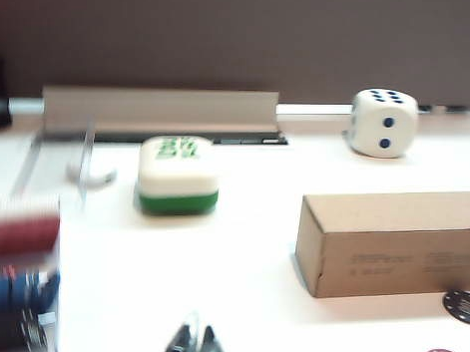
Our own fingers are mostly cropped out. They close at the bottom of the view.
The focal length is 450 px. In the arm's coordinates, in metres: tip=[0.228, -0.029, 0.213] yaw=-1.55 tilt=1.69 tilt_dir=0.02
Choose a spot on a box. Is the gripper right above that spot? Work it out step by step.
Box: at (388, 243)
Where the gripper would land: below the picture
Gap right in the picture ~ 0.136 m
Gap up in the picture ~ 0.250 m
Picture right, in the arm's axes = (cos(yaw), sin(yaw)) = (cos(-1.55), sin(-1.55)) = (0.021, -1.000)
Picture up, in the arm's axes = (-sin(yaw), cos(yaw)) = (1.000, 0.021)
Move = gap right * picture right + gap up * picture up = 0.136 * (0.021, -1.000) + 0.250 * (1.000, 0.021) = (0.253, -0.131) m
New position = tip + move = (0.228, -0.029) + (0.253, -0.131) = (0.481, -0.160) m
Length of the move = sqrt(0.253**2 + (-0.131)**2) = 0.285 m
Lined up (within 0.02 m)? 0.285 >= 0.02, so no
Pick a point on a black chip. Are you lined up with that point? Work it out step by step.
Black chip: at (466, 306)
Where the gripper would land: below the picture
Gap right in the picture ~ 0.209 m
Gap up in the picture ~ 0.243 m
Picture right, in the arm's axes = (cos(yaw), sin(yaw)) = (cos(-1.55), sin(-1.55)) = (0.021, -1.000)
Picture up, in the arm's axes = (-sin(yaw), cos(yaw)) = (1.000, 0.021)
Move = gap right * picture right + gap up * picture up = 0.209 * (0.021, -1.000) + 0.243 * (1.000, 0.021) = (0.247, -0.204) m
New position = tip + move = (0.228, -0.029) + (0.247, -0.204) = (0.475, -0.233) m
Length of the move = sqrt(0.247**2 + (-0.204)**2) = 0.320 m
Lined up (within 0.02 m)? 0.320 >= 0.02, so no
